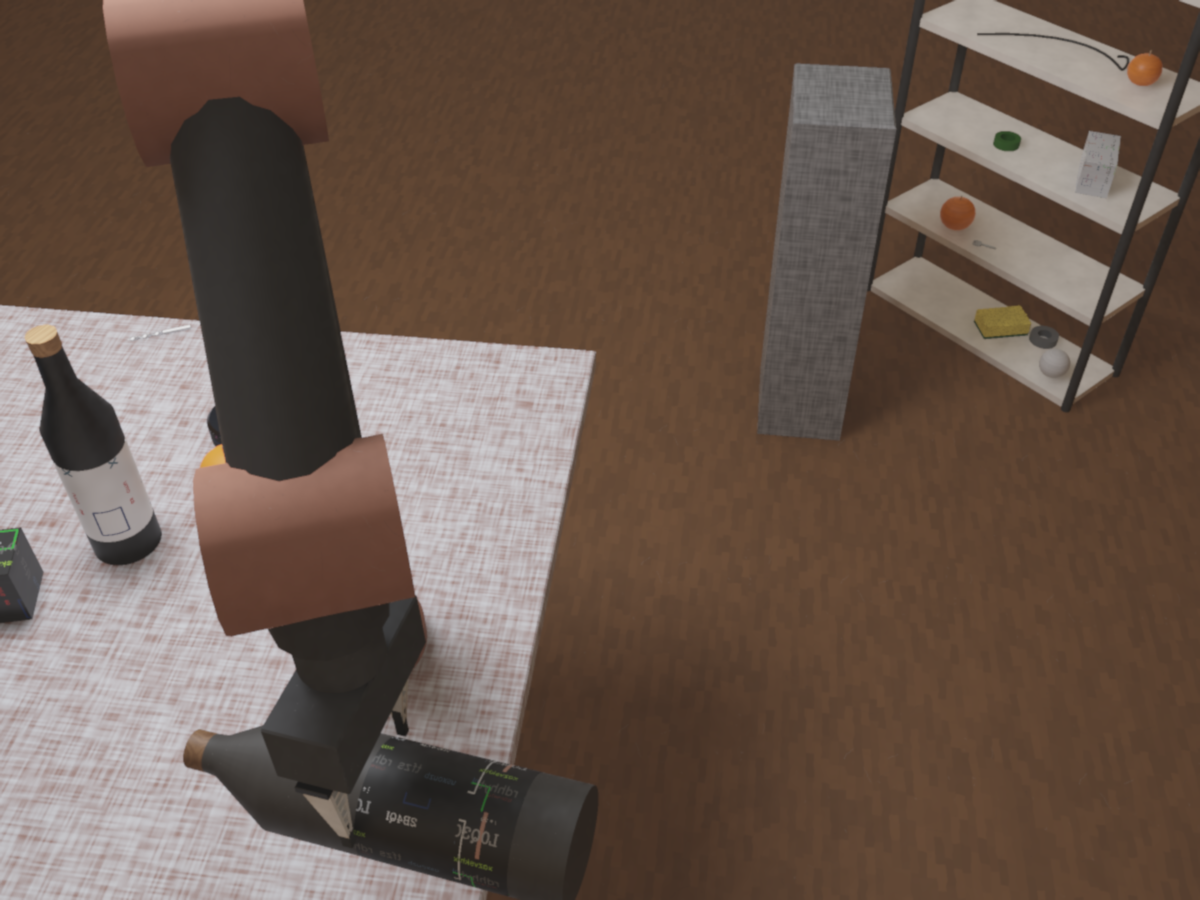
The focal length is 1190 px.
Q: What's the as-the-crow-flies distance from the spot at pixel (984, 254) to the bottle near (427, 812)?
1. 2.2 meters
2. 1.5 meters
A: 1
Q: What's the as-the-crow-flies distance from the spot at pixel (1082, 479) to the spot at pixel (299, 751)?
1. 1.4 meters
2. 0.9 meters
3. 0.6 meters
4. 2.1 meters
A: 4
Q: What's the as-the-crow-flies distance from the spot at pixel (731, 331) to the spot at pixel (1176, 886)?
1. 2.3 meters
2. 1.5 meters
A: 2
Q: What's the as-the-crow-flies distance from the spot at pixel (358, 654) to the spot at pixel (84, 491)?
1. 1.0 meters
2. 0.5 meters
3. 0.7 meters
4. 1.4 meters
A: 3
Q: 2 meters — is the bottle near (427, 812) closer than that to the camera?
1. No
2. Yes
A: 2
Q: How far off is the spot at pixel (358, 654) from whoever took this picture?
1. 0.4 meters
2. 1.3 meters
3. 0.7 meters
4. 0.2 meters
A: 3
